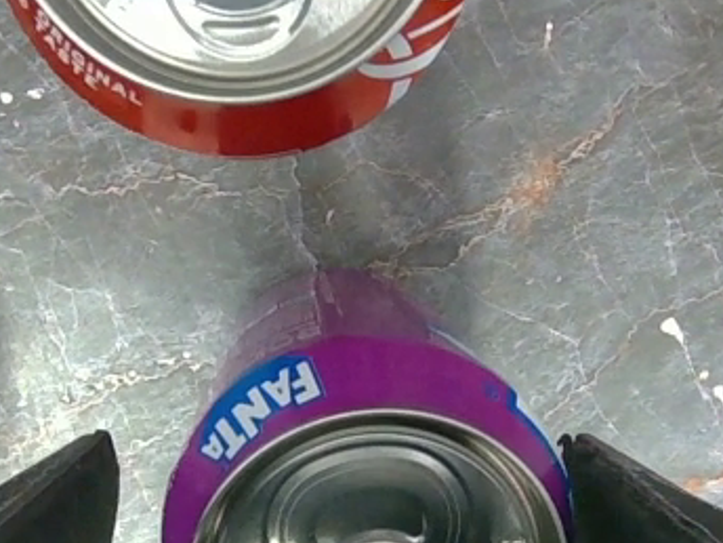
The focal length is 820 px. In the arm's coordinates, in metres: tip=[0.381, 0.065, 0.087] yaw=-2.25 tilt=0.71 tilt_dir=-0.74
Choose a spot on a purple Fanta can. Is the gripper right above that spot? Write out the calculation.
Purple Fanta can: pixel (368, 537)
Where the gripper would land: (336, 463)
Gap right in the image ≈ 0.003 m
Gap up in the image ≈ 0.001 m
Image right, in the arm's axes = (cos(yaw), sin(yaw)) = (cos(-2.25), sin(-2.25)) = (-0.628, -0.778)
Image up, in the arm's axes = (-sin(yaw), cos(yaw)) = (0.778, -0.628)
Move = gap right × image right + gap up × image up = 0.003 × (-0.628, -0.778) + 0.001 × (0.778, -0.628) = (-0.001, -0.003) m
Goal = tip + move = (0.381, 0.065) + (-0.001, -0.003) = (0.380, 0.062) m
Distance to move = √((-0.001)² + (-0.003)²) = 0.003 m
Lined up (within 0.02 m)? 0.003 < 0.02, so yes
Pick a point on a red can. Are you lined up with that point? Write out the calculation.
Red can: pixel (236, 9)
Where the gripper would land: (336, 463)
Gap right in the image ≈ -0.013 m
Gap up in the image ≈ 0.068 m
Image right, in the arm's axes = (cos(yaw), sin(yaw)) = (cos(-2.25), sin(-2.25)) = (-0.628, -0.778)
Image up, in the arm's axes = (-sin(yaw), cos(yaw)) = (0.778, -0.628)
Move = gap right × image right + gap up × image up = -0.013 × (-0.628, -0.778) + 0.068 × (0.778, -0.628) = (0.061, -0.033) m
Goal = tip + move = (0.381, 0.065) + (0.061, -0.033) = (0.442, 0.032) m
Distance to move = √(0.061² + (-0.033)²) = 0.069 m
Lined up (within 0.02 m)? 0.069 ≥ 0.02, so no
